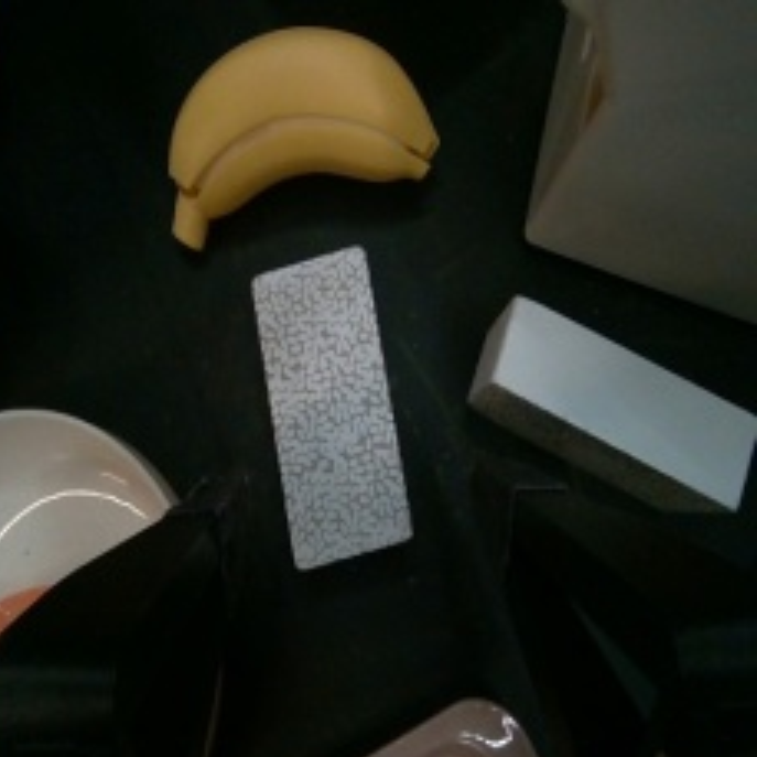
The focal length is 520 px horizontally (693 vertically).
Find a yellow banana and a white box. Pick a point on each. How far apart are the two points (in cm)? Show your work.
Yellow banana: pixel (309, 127), depth ≈ 16.7 cm
White box: pixel (623, 398), depth ≈ 14.3 cm
Offset across the image ≈ 11.1 cm
Depth offset = 16.7 - 14.3 = 2.4 cm
Distance = √(offset across the image² + depth offset²) = √(11.1² + 2.4²) = 11.4 cm
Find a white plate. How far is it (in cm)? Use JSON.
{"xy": [28, 530], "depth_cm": 17.9}
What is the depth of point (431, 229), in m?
0.189
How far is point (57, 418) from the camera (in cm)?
16.1
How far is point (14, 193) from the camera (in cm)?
20.6
